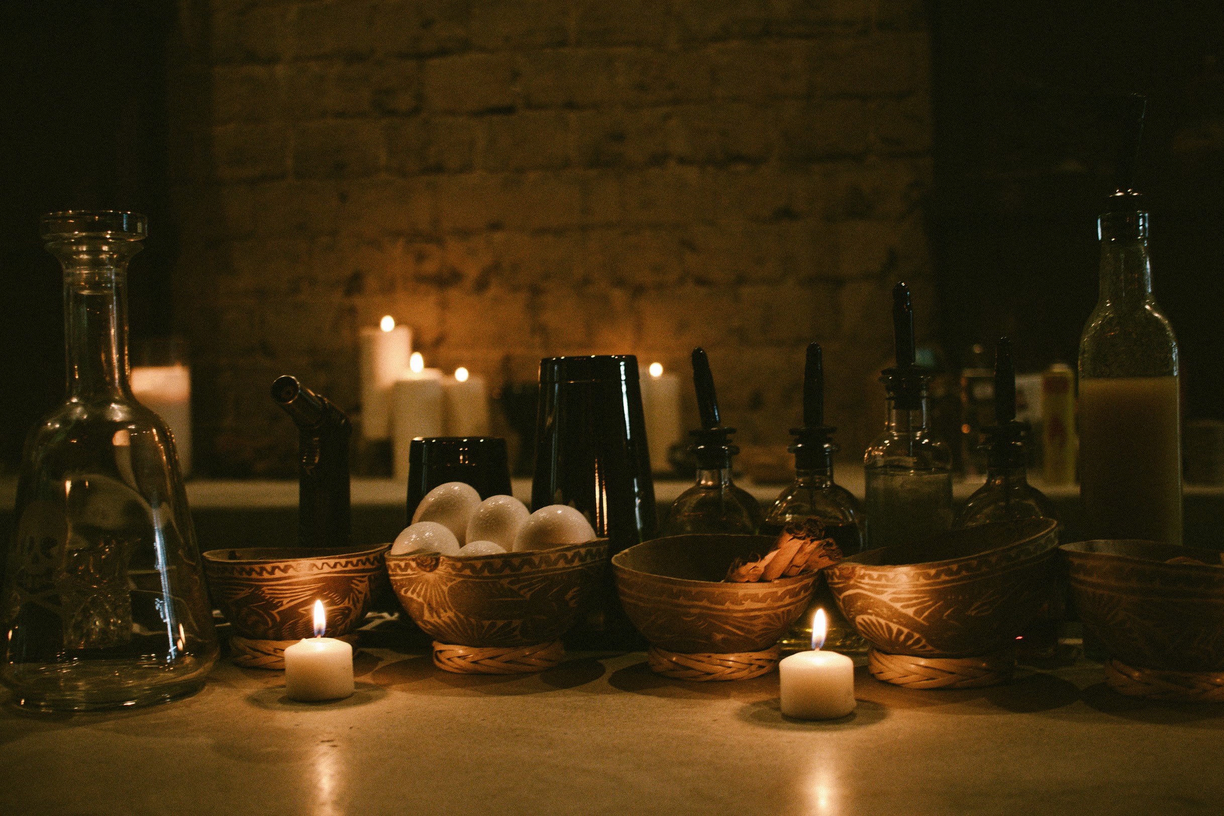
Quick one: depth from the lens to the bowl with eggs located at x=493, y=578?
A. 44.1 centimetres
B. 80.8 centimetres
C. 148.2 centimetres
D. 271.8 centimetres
B.

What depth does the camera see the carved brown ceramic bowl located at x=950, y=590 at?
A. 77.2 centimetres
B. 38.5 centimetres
A.

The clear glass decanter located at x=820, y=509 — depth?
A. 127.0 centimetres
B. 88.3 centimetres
B.

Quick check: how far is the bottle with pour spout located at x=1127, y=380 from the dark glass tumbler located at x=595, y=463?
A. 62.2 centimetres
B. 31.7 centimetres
B.

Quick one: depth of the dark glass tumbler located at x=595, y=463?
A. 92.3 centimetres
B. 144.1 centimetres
A.

